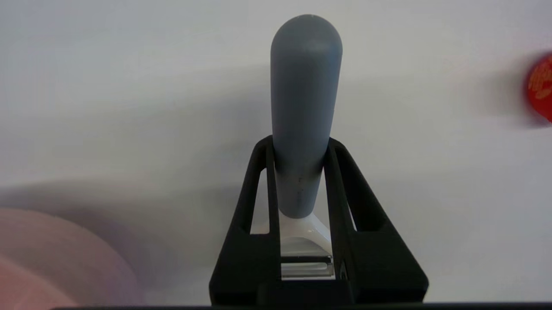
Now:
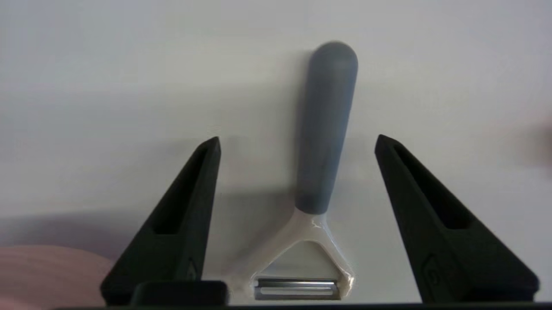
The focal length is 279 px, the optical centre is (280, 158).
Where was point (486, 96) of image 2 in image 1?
[445, 46]
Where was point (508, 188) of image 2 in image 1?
[474, 139]
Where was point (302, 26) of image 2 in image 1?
out of view
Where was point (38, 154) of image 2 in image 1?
[0, 125]
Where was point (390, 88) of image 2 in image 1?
[346, 42]
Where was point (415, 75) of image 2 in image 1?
[370, 27]
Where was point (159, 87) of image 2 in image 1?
[115, 52]
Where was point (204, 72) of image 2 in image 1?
[158, 35]
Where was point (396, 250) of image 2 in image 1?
hidden
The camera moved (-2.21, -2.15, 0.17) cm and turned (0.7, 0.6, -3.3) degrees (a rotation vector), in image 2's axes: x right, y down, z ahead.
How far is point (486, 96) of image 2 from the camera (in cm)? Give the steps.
In image 1: (445, 46)
Lens distortion: small
Corrected for the turn = (445, 46) rotated by (-0.7, -0.6, 3.3) degrees = (446, 60)
Disparity in x = 446 - 486 = -40 px
Pixels from centre = 446 - 280 = 166 px
Depth = (focal length × move right - pixels from centre × move ahead) / disparity = (279 × (-2.21) - 166 × 0.17) / (-40) = (-616.59 - 28.22) / (-40) = -644.81 / (-40) = 16.1 cm
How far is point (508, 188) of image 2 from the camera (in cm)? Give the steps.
In image 1: (474, 139)
Lens distortion: small
Corrected for the turn = (474, 139) rotated by (-0.7, -0.6, 3.3) degrees = (470, 154)
Disparity in x = 470 - 508 = -38 px
Pixels from centre = 470 - 280 = 190 px
Depth = (focal length × move right - pixels from centre × move ahead) / disparity = (279 × (-2.21) - 190 × 0.17) / (-38) = (-616.59 - 32.3) / (-38) = -648.89 / (-38) = 17.1 cm
